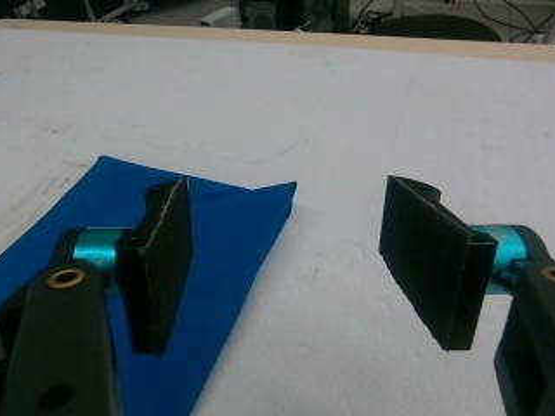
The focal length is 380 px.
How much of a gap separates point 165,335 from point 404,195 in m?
0.069

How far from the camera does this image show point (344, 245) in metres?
0.228

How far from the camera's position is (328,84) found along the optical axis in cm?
35.6

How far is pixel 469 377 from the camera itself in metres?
0.170

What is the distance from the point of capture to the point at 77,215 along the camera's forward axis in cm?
25.1

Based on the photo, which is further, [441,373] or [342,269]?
[342,269]

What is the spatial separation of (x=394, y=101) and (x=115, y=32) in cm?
41.6

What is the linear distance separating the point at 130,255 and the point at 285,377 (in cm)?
12.9

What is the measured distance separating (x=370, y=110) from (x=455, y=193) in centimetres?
10.9

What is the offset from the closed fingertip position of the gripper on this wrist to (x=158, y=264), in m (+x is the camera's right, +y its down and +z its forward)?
(-0.027, 0.004, -0.031)

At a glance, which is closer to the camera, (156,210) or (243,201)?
(156,210)

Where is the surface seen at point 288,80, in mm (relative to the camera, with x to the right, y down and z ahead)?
(10, -124, 367)

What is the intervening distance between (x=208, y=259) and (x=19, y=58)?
18.83 inches

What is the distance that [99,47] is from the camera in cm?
47.9

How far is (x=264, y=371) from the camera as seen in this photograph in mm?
179

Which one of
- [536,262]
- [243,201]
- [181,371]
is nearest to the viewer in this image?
[536,262]

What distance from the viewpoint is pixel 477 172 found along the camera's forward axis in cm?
26.1

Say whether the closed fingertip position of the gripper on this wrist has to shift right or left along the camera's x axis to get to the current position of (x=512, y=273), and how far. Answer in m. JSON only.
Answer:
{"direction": "right", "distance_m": 0.048}

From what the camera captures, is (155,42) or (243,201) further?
(155,42)

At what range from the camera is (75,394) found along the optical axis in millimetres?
45

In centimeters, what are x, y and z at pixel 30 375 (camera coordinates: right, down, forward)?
(-3.3, 2.2, 4.7)

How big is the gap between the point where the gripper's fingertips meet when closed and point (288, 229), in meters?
0.127

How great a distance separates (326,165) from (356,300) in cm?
10.9

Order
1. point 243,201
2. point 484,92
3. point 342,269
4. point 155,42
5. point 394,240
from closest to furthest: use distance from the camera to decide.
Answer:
point 394,240 → point 342,269 → point 243,201 → point 484,92 → point 155,42

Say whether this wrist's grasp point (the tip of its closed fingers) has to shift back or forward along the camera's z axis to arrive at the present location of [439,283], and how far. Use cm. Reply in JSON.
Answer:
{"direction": "back", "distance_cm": 2.7}

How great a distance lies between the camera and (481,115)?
30.7 cm

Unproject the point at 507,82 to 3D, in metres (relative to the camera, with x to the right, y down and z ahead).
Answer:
(0.197, -0.108, 0.338)
